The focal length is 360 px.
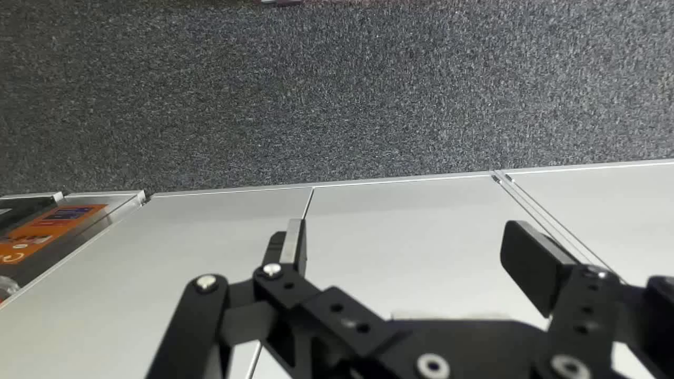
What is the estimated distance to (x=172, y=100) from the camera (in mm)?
1273

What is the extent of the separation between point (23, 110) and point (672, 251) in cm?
194.8

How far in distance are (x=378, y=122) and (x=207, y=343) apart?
120.6cm

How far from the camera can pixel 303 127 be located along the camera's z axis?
50.09 inches

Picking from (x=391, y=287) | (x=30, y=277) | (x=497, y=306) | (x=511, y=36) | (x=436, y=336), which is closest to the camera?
(x=436, y=336)

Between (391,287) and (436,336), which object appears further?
(391,287)

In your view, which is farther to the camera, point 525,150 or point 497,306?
point 525,150

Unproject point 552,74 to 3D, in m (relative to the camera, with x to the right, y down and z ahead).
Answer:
(0.701, -0.364, 1.146)

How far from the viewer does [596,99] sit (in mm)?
1162

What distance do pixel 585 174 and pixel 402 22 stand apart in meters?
0.752

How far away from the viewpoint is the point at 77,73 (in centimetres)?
126.3

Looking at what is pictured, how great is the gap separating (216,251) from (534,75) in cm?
110.3

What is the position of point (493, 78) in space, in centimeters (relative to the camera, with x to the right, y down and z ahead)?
(52.3, -35.6, 116.4)

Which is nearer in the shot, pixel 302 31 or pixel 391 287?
pixel 391 287

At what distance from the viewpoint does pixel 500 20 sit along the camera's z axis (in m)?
1.104

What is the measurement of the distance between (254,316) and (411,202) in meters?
1.007

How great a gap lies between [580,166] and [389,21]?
0.803 meters

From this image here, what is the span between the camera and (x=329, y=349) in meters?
0.086

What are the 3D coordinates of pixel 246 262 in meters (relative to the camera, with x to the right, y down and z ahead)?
(-0.202, 0.175, 0.860)

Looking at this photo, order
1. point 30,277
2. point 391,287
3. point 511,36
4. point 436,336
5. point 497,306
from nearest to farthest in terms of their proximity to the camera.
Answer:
point 436,336, point 497,306, point 391,287, point 30,277, point 511,36

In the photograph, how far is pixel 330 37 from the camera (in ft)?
3.794

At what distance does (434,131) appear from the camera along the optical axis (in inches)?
48.86

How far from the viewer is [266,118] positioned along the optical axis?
50.00 inches
